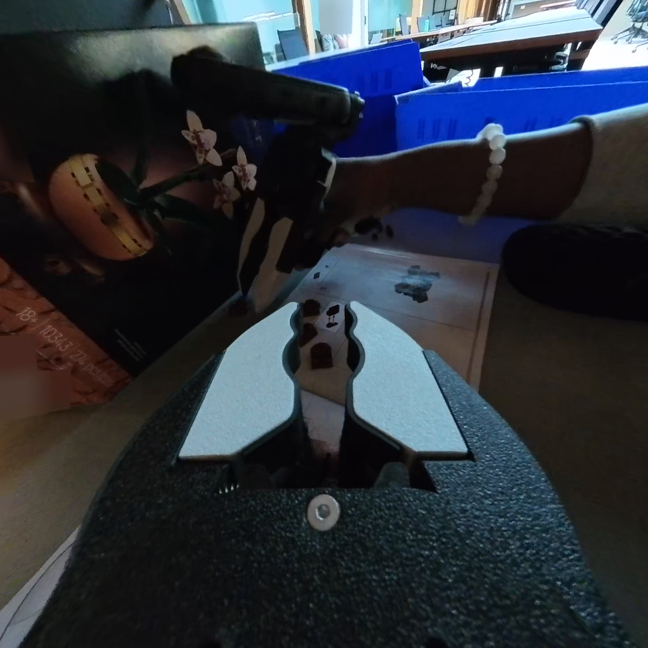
### Camera distance of point (x=434, y=564)? I need it in cm.
4.3

### please estimate depth for point (x=154, y=197)
I need it in cm.
19.1

### Which is closer to the camera if you compare point (x=290, y=414) and point (x=623, y=36)?
point (x=290, y=414)

### Quick one: depth of point (x=120, y=348)? I need it in cm.
20.3

### If I'm looking through this camera, how far away is point (x=364, y=358)? I need it in cm.
9.1

### Range to point (x=454, y=434)? I need it in cm.
6.7

### How far is point (x=623, y=36) located from point (x=290, y=414)? I need it in cm.
711.1

